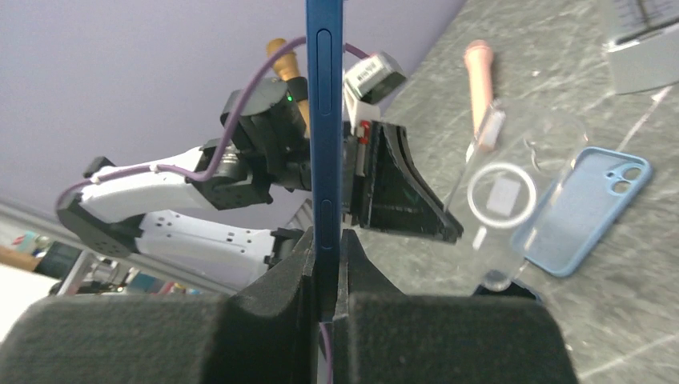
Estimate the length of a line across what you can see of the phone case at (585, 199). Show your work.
Actual size ≈ 15.4 cm
Edge pixels: (534, 263), (624, 153)
Size in pixels = √((624 − 534)² + (263 − 153)²) = 142 px
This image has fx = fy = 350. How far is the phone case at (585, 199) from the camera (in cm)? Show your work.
Depth = focal length × actual size / size in pixels = 350 × 15.4 / 142 = 38.0 cm
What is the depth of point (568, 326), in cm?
34.0
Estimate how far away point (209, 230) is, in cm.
52.7
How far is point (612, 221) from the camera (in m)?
0.358
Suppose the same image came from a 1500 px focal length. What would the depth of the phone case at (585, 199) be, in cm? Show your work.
Depth = focal length × actual size / size in pixels = 1500 × 15.4 / 142 = 162.7 cm
